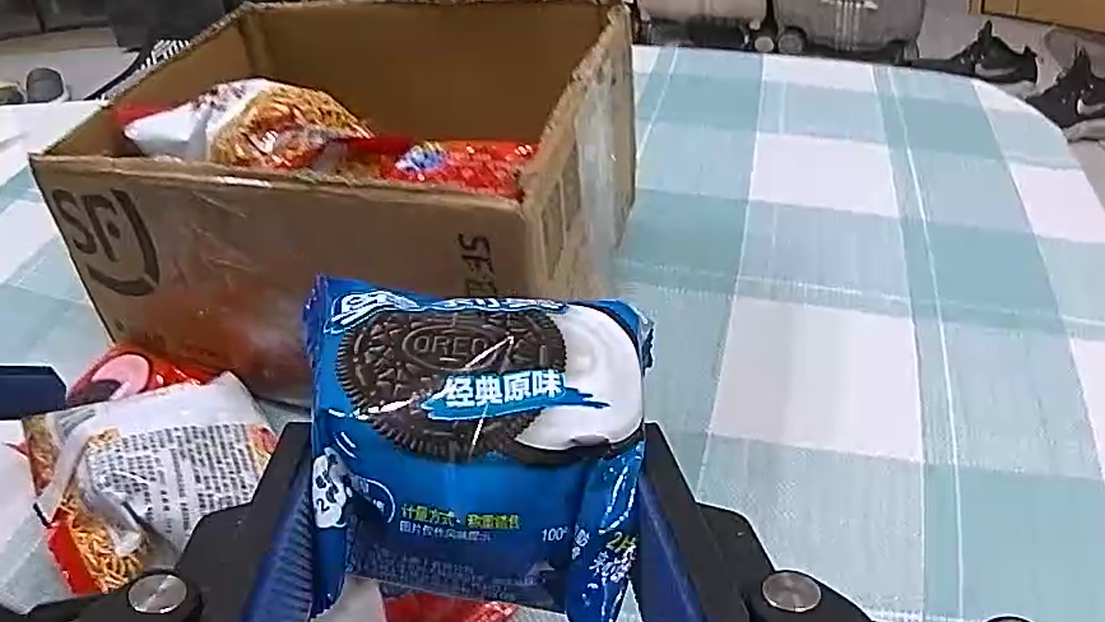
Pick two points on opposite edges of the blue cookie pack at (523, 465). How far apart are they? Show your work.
Physical size ≈ 4.5 cm
Opposite edges: (312, 449), (638, 475)
Size in the image = √((638 − 312)² + (475 − 449)²) = 327 px
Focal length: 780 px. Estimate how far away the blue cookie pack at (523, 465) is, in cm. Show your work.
Depth = focal length × physical size ÷ size in the image = 780 × 4.5 ÷ 327 = 10.7 cm
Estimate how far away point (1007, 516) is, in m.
0.217
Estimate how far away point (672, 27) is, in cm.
192.4
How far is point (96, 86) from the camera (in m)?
2.288
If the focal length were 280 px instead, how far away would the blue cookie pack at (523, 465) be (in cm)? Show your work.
Depth = focal length × physical size ÷ size in the image = 280 × 4.5 ÷ 327 = 3.9 cm
